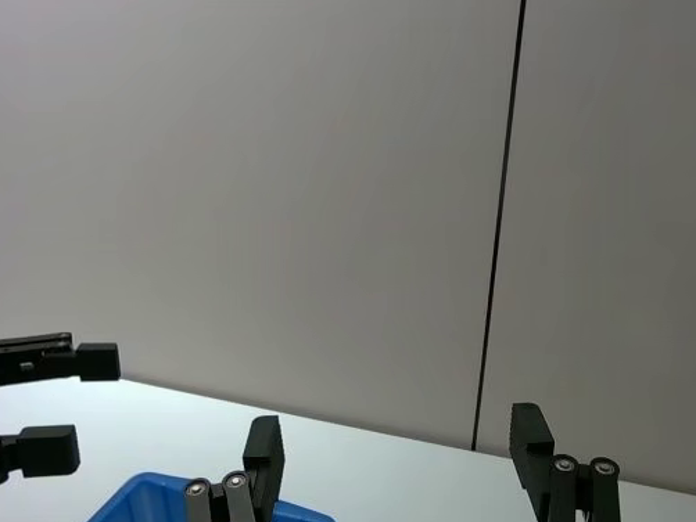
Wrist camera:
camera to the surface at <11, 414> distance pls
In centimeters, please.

63.1

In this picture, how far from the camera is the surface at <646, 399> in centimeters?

49.3

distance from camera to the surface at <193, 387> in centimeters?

67.3

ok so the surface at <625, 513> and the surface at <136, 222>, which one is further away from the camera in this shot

surface at <136, 222>

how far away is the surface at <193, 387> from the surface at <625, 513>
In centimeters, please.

49.4

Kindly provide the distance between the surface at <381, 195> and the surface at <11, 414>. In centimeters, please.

49.0

